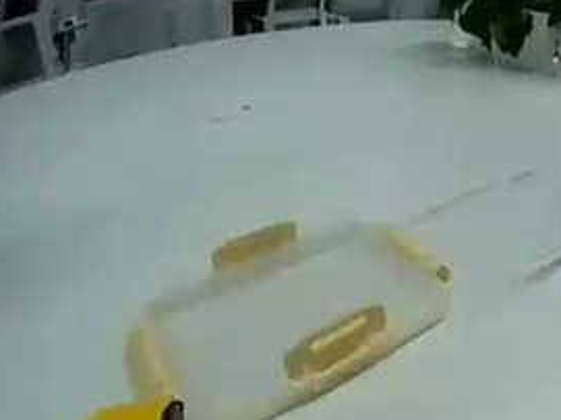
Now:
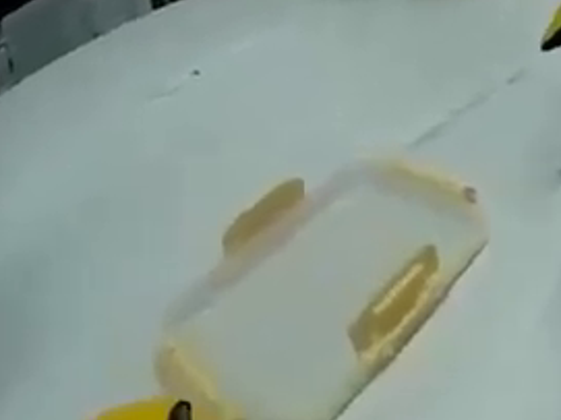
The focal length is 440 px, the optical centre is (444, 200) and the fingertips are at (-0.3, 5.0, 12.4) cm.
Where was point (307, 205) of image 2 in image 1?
[296, 250]
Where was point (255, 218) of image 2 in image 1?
[245, 246]
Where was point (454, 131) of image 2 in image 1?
[450, 213]
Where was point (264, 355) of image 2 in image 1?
[214, 361]
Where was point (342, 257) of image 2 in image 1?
[309, 299]
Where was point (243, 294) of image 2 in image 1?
[217, 309]
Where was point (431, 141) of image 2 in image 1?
[432, 217]
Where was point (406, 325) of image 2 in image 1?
[340, 370]
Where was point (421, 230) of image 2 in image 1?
[379, 292]
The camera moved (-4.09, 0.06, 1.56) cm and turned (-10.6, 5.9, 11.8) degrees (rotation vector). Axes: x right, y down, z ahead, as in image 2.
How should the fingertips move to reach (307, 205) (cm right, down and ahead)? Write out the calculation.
In image 1: (296, 250)
Lens distortion: small
Without the rotation = (296, 250) rotated by (10.6, -5.9, -11.8) degrees = (251, 204)
Shift in x = 251 − 307 = -56 px
Pixels from centre = 251 − 444 = -193 px
Depth = (focal length × move right − pixels from centre × move ahead) ÷ shift = (440 × (-4.09) − (-193) × 1.56) ÷ (-56) = (-1799.6 − (-301.08)) ÷ (-56) = -1498.52 ÷ (-56) = 26.8 cm
Right of the camera ≈ -8.6 cm
Down from the camera ≈ 0.3 cm
From the fingertips = (right, down, depth) − fingertips = (-8.6, 0.3, 26.8) − (-0.3, 5.0, 12.4) = (-8.3, -4.7, 14.4) cm
Between the fingers? no
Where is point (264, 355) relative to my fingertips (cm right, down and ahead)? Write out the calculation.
In image 1: (214, 361)
Lens distortion: too large to triangulate
Depth by eye ≈ 18.5 cm
Right of the camera ≈ -8.5 cm
Down from the camera ≈ 7.3 cm
From the fingertips = (right, down, depth) − fingertips = (-8.5, 7.3, 18.5) − (-0.3, 5.0, 12.4) = (-8.2, 2.3, 6.1) cm
Between the fingers? no
